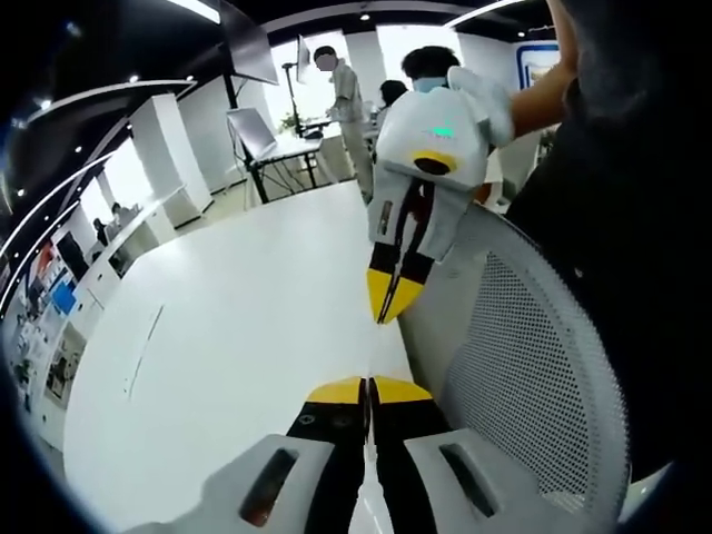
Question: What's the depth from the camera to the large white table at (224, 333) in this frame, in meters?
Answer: About 0.361 m from the camera.

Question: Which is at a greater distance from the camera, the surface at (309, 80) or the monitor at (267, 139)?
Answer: The surface at (309, 80) is the farther one.

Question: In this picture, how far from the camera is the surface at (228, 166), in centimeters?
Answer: That's 392.0 cm.

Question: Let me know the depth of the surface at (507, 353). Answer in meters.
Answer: Around 0.193 m.

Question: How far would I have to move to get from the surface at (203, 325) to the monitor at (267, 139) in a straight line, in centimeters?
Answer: Best guess: 89.4 cm.

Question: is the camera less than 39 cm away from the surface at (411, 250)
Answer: yep

